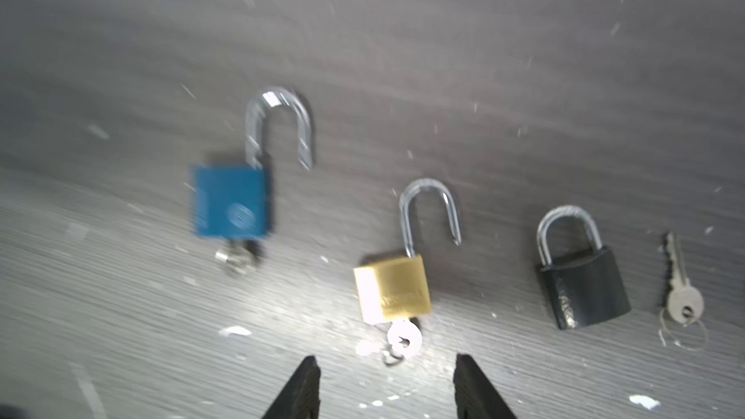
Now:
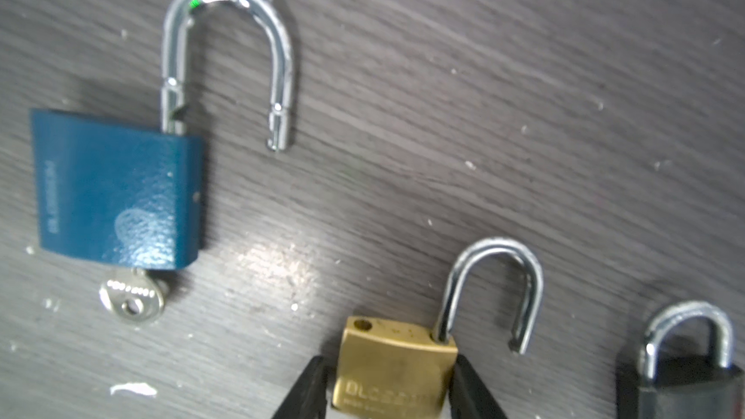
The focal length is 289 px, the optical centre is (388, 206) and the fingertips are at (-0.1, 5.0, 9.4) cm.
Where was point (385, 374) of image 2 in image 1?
[381, 285]
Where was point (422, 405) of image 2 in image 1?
[413, 299]
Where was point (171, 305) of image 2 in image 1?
[256, 270]
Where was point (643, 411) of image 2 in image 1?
[550, 286]
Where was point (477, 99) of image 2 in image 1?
[406, 119]
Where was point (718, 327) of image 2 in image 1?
[584, 221]
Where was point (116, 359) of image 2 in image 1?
[226, 311]
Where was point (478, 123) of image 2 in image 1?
[410, 131]
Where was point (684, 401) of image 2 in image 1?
[573, 272]
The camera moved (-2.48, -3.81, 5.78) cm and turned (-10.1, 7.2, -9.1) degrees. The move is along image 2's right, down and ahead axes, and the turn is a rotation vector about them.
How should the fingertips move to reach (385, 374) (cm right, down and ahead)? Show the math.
Same point in image 1: (381, 285)
Lens distortion: small
Corrected for the turn = (381, 285) rotated by (10.1, -7.2, 9.1) degrees = (337, 228)
Disparity in y = 228 - 374 = -146 px
Pixels from centre = 228 - 206 = 22 px
Depth = (focal length * move down - pixels from centre * move ahead) / disparity = (289 * (-3.81) - 22 * 5.78) / (-146) = (-1101.09 - 127.16) / (-146) = -1228.25 / (-146) = 8.4 cm
Right of the camera: about -0.1 cm
Down from the camera: about 4.6 cm
Offset = (right, down, depth) - fingertips = (-0.1, 4.6, 8.4) - (-0.1, 5.0, 9.4) = (0.0, -0.4, -1.0) cm
If I closed now, would that point be between the fingertips? yes
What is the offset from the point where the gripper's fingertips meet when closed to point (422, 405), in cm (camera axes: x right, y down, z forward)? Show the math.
Same point in image 1: (413, 299)
Lens distortion: small
Corrected for the turn = (413, 299) rotated by (10.1, -7.2, 9.1) degrees = (366, 245)
Disparity in y = 245 - 405 = -160 px
Pixels from centre = 245 - 206 = 39 px
Depth = (focal length * move down - pixels from centre * move ahead) / disparity = (289 * (-3.81) - 39 * 5.78) / (-160) = (-1101.09 - 225.42) / (-160) = -1326.51 / (-160) = 8.3 cm
Right of the camera: about 1.0 cm
Down from the camera: about 5.3 cm
Offset = (right, down, depth) - fingertips = (1.0, 5.3, 8.3) - (-0.1, 5.0, 9.4) = (1.1, 0.3, -1.1) cm
If I closed now, would that point be between the fingertips? yes
